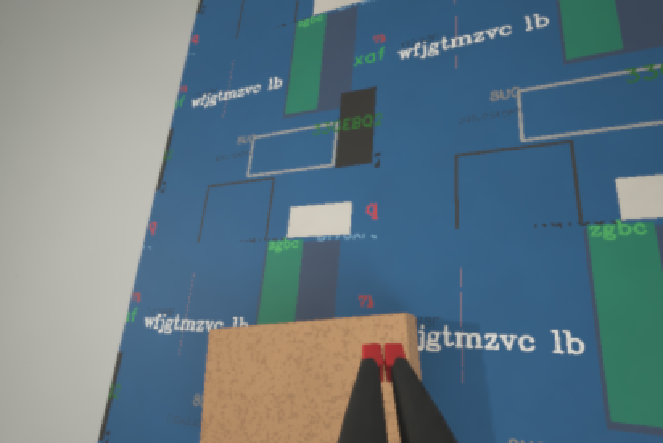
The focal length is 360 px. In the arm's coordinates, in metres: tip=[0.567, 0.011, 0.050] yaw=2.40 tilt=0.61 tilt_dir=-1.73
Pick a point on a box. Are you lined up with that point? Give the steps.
Box: at (292, 395)
Spot straight below the gripper: (430, 350)
Offset right in the picture ≈ -0.093 m
Offset up in the picture ≈ -0.028 m
Picture right, in the arm's axes = (cos(yaw), sin(yaw)) = (cos(2.40), sin(2.40)) = (-0.737, 0.675)
Picture up, in the arm's axes = (-sin(yaw), cos(yaw)) = (-0.675, -0.737)
Move = offset right × picture right + offset up × picture up = -0.093 × (-0.737, 0.675) + (-0.028) × (-0.675, -0.737) = (0.087, -0.042) m
Target = tip + move = (0.567, 0.011) + (0.087, -0.042) = (0.654, -0.031) m
Length of the move = √(0.087² + (-0.042)²) = 0.097 m
Lined up (within 0.02 m)? 0.097 ≥ 0.02, so no
